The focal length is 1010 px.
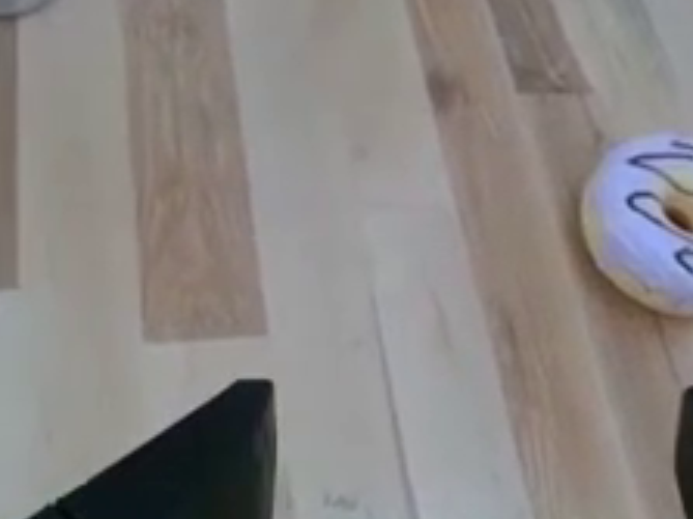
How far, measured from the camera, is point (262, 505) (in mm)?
98

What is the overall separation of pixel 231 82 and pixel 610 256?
180mm

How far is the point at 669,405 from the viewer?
1.320 feet

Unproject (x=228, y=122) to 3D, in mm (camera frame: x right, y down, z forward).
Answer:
(-50, -59, 433)

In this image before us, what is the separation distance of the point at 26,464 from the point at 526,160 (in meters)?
0.246

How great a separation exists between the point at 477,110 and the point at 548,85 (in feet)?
0.140

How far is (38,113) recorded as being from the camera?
418mm

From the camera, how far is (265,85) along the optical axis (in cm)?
44.7

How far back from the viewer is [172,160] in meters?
0.418

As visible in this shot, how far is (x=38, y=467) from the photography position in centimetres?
34.5

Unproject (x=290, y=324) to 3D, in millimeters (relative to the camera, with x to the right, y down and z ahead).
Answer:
(-21, 25, 390)

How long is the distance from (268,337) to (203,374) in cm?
2.9

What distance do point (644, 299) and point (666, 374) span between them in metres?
0.032

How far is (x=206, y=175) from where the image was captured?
1.369ft

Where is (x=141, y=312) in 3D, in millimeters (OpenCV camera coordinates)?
(-76, 20, 381)

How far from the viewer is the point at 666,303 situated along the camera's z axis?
40.7cm

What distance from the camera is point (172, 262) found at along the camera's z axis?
39.4 centimetres

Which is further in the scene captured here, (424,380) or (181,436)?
(424,380)

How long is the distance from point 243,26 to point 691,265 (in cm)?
22.4
